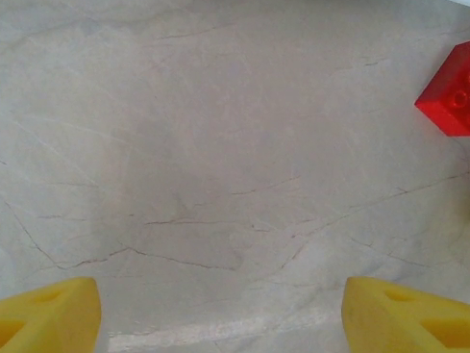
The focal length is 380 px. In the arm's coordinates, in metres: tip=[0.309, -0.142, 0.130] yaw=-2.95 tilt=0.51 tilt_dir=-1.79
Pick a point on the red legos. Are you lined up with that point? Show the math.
Red legos: pixel (467, 88)
Going straight down, the gripper lands at: (174, 222)
Gap right in the picture ≈ 0.164 m
Gap up in the picture ≈ 0.072 m
Picture right, in the arm's axes = (cos(yaw), sin(yaw)) = (cos(-2.95), sin(-2.95)) = (-0.982, -0.190)
Picture up, in the arm's axes = (-sin(yaw), cos(yaw)) = (0.190, -0.982)
Move = gap right × picture right + gap up × picture up = 0.164 × (-0.982, -0.190) + 0.072 × (0.190, -0.982) = (-0.147, -0.102) m
Target = tip + move = (0.309, -0.142) + (-0.147, -0.102) = (0.162, -0.244) m
Distance to move = √((-0.147)² + (-0.102)²) = 0.179 m
Lined up (within 0.02 m)? 0.179 ≥ 0.02, so no
